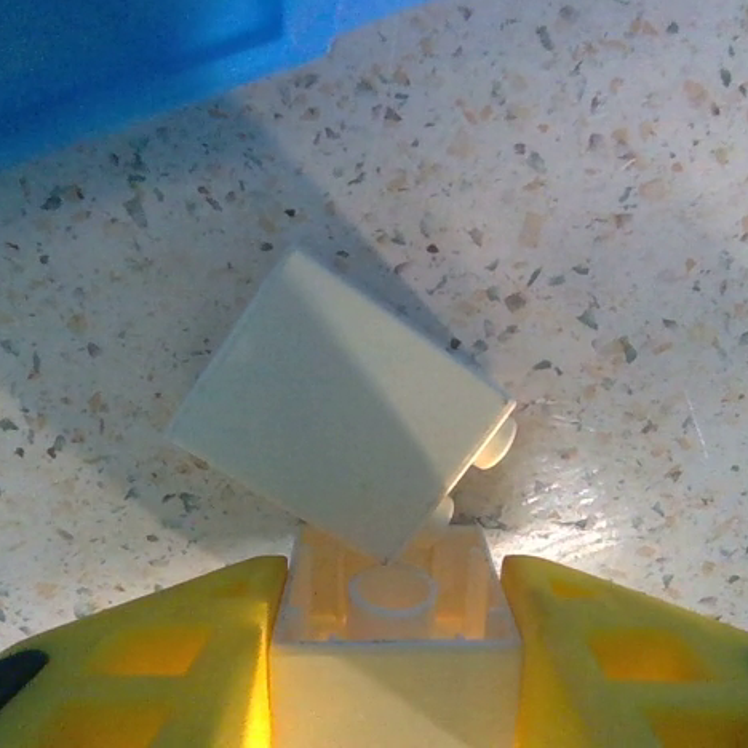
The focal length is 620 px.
Operator: The location of the tilted brick located at <339, 405>: how do I move the held brick located at <387, 620> there, using the camera's left/right, up/down and forward/back?
Robot: left 7 mm, up 28 mm and forward 4 mm
Operator: Is the tilted brick located at <339, 405> small enough across to fit between gripper fingers set to 20 mm?
Robot: no
